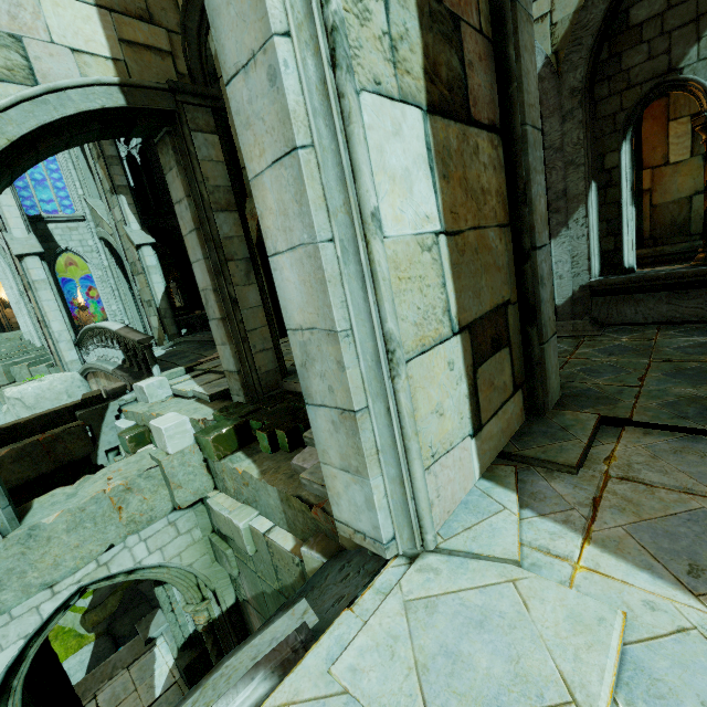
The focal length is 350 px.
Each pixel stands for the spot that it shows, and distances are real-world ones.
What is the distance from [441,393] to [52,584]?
507cm

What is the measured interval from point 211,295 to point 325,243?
14.9 feet

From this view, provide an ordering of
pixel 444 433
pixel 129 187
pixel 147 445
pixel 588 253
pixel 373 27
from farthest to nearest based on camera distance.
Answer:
pixel 129 187, pixel 147 445, pixel 588 253, pixel 444 433, pixel 373 27

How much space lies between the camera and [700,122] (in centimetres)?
434

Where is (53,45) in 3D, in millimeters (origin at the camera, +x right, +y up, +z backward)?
(-3427, 3515, -4039)

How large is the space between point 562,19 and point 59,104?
21.8 ft

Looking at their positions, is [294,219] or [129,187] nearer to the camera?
[294,219]

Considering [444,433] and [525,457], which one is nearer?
[444,433]

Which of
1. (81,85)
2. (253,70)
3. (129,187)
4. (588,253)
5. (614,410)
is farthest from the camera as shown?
(129,187)

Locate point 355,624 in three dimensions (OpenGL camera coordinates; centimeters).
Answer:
(1, -139, -182)

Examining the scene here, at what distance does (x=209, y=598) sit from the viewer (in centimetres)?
560

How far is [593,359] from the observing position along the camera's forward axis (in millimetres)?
4430

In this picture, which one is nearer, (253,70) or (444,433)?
(253,70)

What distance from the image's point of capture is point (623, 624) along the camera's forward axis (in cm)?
156

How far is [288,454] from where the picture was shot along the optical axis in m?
4.52

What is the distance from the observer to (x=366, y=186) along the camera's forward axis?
5.34ft

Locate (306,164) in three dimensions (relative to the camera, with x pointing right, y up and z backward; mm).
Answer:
(-213, 859, -1604)

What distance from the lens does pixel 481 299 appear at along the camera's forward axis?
261cm

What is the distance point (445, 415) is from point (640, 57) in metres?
5.78

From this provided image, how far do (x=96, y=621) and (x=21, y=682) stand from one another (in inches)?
575

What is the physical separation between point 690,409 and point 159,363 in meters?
12.4

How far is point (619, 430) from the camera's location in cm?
302

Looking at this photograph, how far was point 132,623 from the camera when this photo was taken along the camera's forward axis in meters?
15.5
